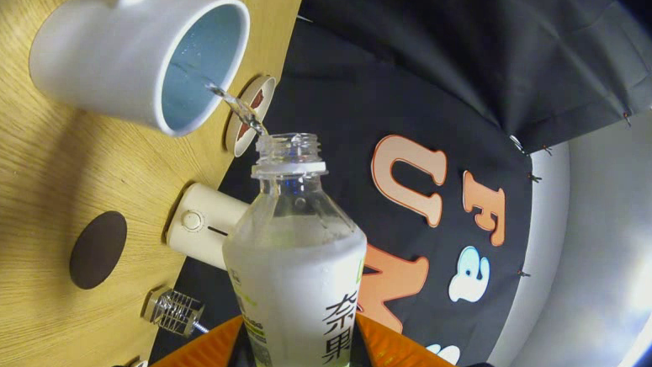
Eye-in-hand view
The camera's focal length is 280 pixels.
The estimated depth of the spot at <404, 50> from the camera is 88.1 centimetres.
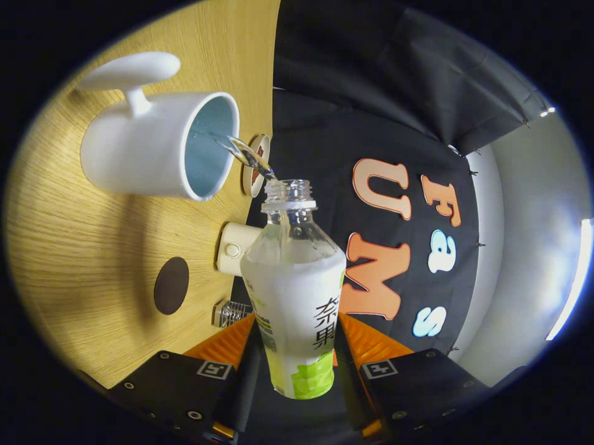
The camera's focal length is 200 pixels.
The estimated depth of the dark round disc at <171, 285> from the camera is 21.7 centimetres.
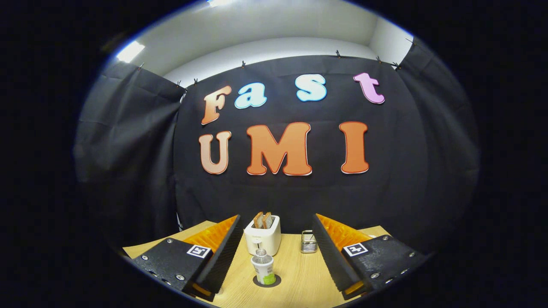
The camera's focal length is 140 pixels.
The estimated depth of the spot at <329, 144> from the camera is 62.2 centimetres.
